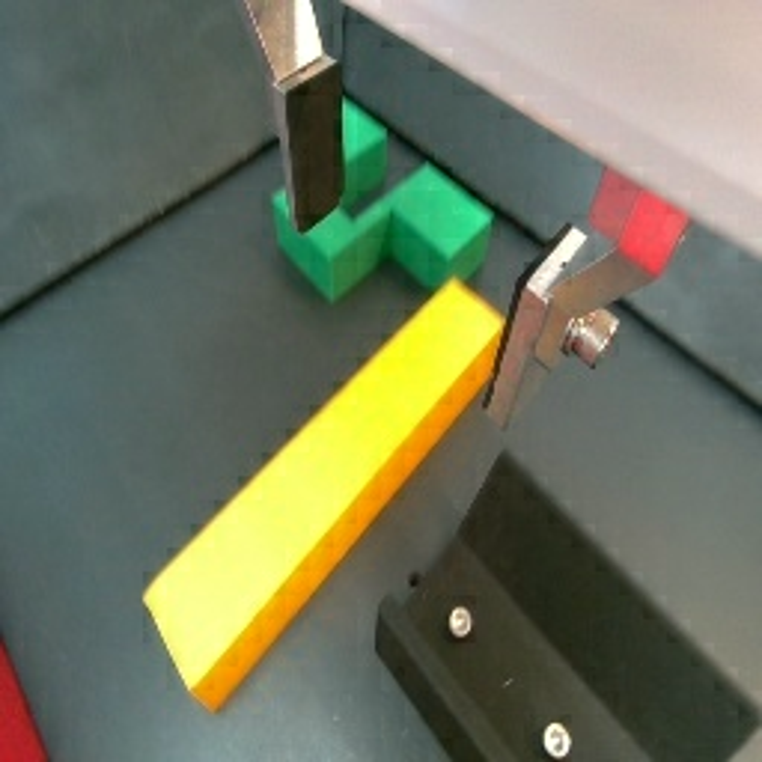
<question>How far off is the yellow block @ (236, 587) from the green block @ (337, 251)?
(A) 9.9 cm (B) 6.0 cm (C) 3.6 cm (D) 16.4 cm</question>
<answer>(D)</answer>
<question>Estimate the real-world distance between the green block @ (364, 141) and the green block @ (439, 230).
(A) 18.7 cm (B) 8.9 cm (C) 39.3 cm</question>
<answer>(B)</answer>
